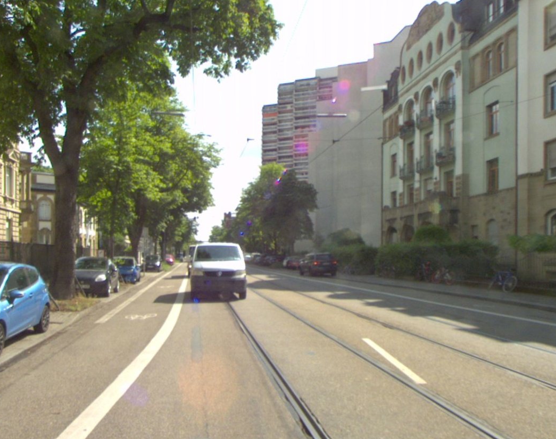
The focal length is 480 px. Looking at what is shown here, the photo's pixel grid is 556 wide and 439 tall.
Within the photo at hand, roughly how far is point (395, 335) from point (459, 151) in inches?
1063

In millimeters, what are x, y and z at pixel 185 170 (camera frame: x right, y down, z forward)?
(-5800, -2929, 29752)

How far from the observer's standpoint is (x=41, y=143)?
1243 centimetres

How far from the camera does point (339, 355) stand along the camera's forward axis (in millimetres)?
7856

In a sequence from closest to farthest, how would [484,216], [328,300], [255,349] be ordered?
[255,349] < [328,300] < [484,216]

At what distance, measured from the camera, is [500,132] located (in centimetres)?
3115

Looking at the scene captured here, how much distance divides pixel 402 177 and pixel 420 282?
679 inches

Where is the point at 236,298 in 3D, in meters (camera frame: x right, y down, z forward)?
(-1.57, 2.89, 17.28)

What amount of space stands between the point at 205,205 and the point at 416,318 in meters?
45.7

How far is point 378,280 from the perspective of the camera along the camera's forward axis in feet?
94.0

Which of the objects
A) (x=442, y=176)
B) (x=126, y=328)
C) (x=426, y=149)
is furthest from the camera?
(x=426, y=149)

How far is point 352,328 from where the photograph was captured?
1063cm

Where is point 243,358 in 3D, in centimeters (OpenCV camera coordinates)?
(-57, 221, 748)

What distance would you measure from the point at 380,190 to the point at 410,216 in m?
17.3

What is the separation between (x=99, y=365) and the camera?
7.07 meters

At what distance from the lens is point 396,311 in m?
14.0

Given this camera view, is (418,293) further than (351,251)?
No

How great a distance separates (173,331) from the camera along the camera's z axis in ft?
33.2

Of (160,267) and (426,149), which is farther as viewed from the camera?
(160,267)

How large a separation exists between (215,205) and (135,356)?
172 feet

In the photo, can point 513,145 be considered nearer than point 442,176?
Yes

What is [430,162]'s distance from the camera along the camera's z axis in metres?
39.6

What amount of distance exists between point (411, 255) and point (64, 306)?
20212 mm
